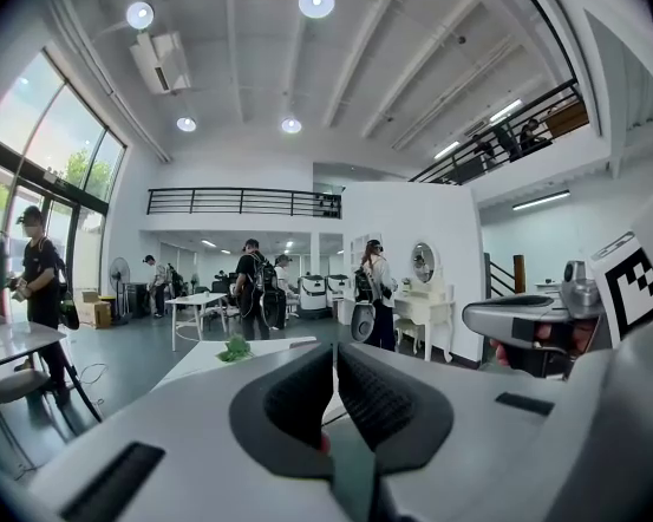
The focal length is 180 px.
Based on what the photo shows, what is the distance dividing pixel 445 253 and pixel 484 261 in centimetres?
49.7

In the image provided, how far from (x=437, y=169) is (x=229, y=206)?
575.5cm

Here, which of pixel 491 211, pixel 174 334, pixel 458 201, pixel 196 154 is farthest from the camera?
pixel 196 154

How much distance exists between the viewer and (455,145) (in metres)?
4.789

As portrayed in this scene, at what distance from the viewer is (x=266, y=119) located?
437.7cm

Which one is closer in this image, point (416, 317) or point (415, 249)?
point (416, 317)

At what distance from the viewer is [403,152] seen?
5.999m

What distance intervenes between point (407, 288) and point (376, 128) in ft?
18.081

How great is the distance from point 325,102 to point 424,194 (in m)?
4.260

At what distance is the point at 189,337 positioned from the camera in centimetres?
268.4

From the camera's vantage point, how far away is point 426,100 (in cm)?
372.1

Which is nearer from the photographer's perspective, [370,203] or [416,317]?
[416,317]

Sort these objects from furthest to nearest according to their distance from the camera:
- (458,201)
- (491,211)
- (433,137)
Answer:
1. (433,137)
2. (491,211)
3. (458,201)

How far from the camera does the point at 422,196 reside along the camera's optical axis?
7.708ft

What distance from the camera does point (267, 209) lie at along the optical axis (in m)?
4.871

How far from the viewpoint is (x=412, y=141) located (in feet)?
17.556

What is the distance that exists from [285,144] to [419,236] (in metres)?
5.006

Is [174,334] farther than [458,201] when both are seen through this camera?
Yes

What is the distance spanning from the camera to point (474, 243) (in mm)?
1660

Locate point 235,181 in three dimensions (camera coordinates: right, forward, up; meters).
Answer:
(-2.651, 4.613, 2.290)

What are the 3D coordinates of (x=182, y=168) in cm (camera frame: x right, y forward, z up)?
(-432.6, 413.7, 271.4)

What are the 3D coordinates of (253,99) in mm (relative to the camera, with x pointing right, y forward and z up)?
(-2027, 3614, 4329)

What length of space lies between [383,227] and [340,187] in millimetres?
3382
